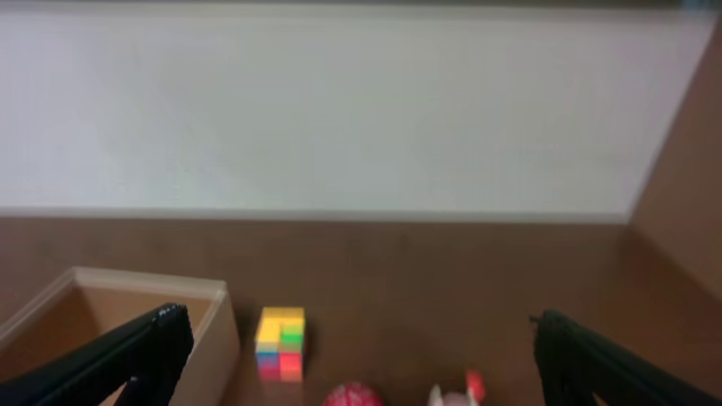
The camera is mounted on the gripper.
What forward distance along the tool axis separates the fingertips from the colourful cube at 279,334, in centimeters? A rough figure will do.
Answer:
Approx. 23 cm
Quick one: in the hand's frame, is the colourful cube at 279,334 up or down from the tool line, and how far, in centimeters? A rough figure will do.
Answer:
Down: 23 cm
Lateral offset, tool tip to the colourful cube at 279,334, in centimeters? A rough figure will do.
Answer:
Left: 9 cm
